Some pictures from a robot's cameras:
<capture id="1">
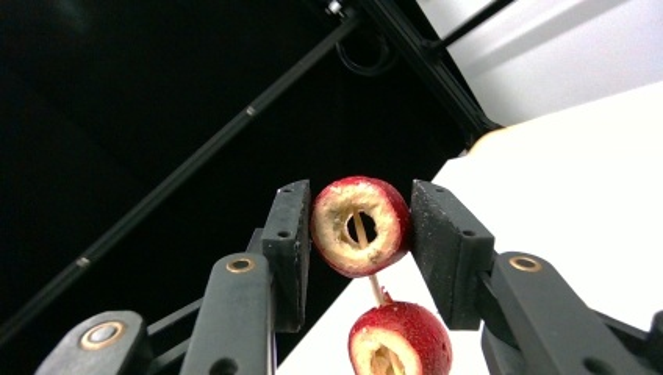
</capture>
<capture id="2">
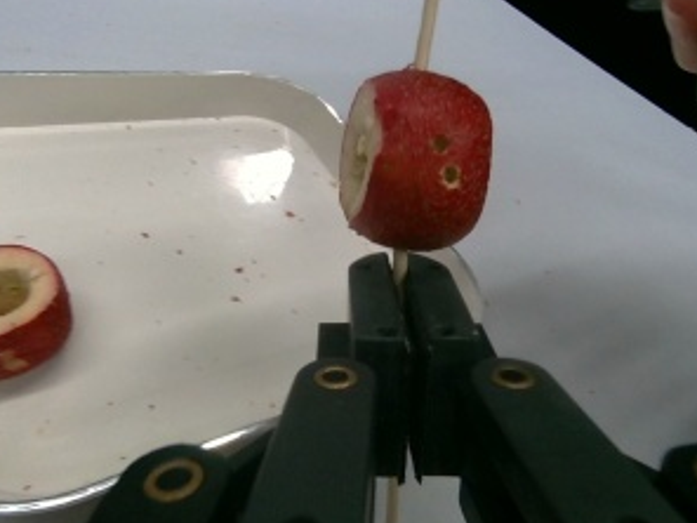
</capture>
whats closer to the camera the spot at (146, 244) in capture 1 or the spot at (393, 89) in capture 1 the spot at (146, 244) in capture 1
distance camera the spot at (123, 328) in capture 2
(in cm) 13.5 cm
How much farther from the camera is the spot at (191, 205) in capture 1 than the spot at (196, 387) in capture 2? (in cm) 97.8 cm
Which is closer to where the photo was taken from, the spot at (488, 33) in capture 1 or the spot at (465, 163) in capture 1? the spot at (465, 163) in capture 1
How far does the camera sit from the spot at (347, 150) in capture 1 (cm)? 132.0 cm
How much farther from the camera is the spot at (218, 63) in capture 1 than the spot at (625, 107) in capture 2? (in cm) 78.3 cm
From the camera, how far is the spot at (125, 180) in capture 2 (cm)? 17.5 cm
